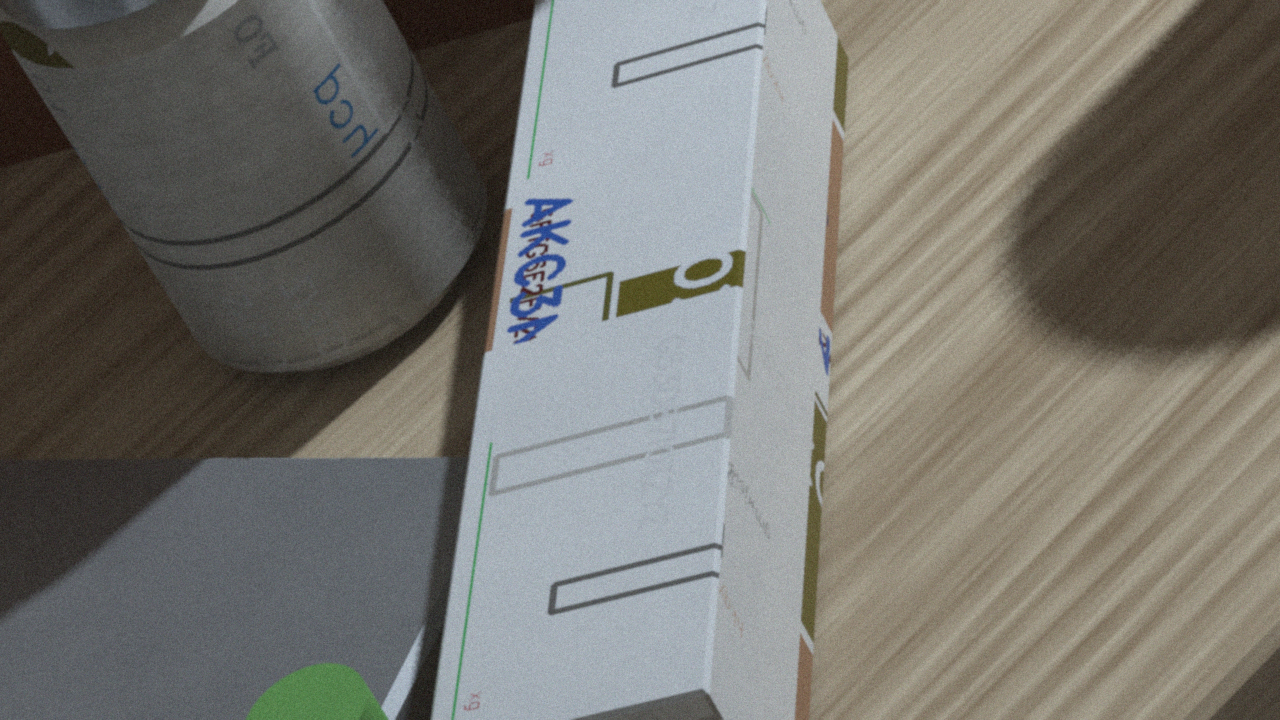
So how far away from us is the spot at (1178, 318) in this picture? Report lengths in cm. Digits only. 73.2
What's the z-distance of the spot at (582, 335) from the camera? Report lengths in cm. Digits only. 72.8
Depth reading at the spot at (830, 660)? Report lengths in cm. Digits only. 70.7
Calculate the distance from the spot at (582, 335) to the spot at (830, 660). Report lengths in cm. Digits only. 6.8
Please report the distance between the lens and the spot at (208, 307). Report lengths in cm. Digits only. 80.4
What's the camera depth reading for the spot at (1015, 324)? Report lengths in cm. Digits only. 74.7
